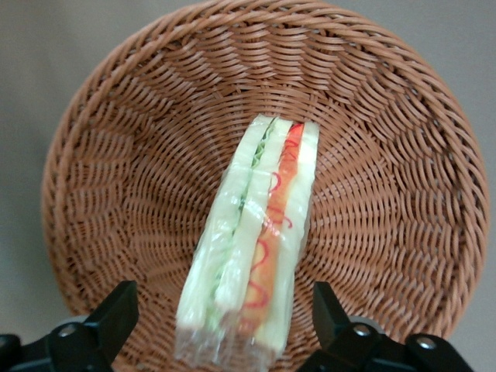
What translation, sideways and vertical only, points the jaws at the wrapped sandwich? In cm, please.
1.3 cm to the right / 3.1 cm up
